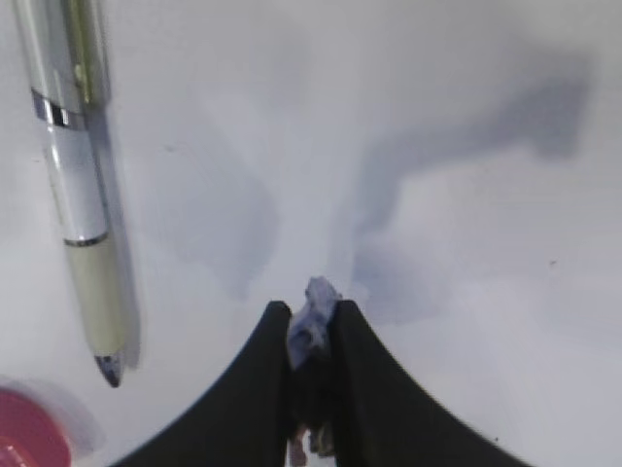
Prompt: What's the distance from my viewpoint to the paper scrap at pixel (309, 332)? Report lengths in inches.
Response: 4.0

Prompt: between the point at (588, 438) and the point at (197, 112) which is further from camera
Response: point at (588, 438)

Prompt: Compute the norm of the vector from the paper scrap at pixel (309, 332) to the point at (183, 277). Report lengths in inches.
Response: 2.4

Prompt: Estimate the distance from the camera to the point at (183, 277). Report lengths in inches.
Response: 5.8

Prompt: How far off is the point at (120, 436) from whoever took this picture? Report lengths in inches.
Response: 7.0

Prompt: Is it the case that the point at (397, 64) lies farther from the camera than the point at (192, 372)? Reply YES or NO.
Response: NO

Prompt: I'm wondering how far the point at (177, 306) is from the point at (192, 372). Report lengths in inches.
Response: 1.0

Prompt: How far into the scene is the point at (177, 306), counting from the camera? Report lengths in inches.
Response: 6.0

